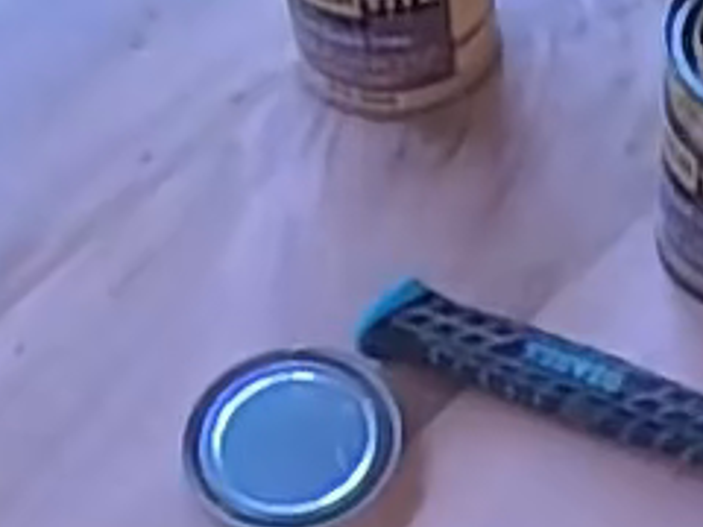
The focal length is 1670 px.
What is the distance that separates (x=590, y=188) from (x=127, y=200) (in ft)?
0.607

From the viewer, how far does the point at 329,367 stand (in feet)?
1.999

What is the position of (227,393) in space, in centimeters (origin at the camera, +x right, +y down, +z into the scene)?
(-4.4, 4.7, 60.8)

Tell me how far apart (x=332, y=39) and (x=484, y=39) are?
0.226 feet

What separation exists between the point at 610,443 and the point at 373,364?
93mm

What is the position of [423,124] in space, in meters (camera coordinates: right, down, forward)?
(0.029, -0.056, 0.681)

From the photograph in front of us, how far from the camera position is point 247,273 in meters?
0.648

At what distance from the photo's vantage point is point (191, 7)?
0.734 meters

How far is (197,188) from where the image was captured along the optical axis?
0.680m

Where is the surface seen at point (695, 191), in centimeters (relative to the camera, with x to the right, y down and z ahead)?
(12.1, -2.6, 58.1)

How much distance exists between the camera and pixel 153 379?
2.038 ft

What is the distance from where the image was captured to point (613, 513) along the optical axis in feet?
1.831

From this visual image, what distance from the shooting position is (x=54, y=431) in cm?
61.3

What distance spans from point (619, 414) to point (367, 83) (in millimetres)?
180

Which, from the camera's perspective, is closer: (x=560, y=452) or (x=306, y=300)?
(x=560, y=452)

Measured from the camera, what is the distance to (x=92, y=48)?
2.385 feet

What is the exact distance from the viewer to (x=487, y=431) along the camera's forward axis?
58.3cm

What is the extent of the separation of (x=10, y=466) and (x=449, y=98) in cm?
22.7

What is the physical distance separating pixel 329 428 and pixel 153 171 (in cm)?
15.6
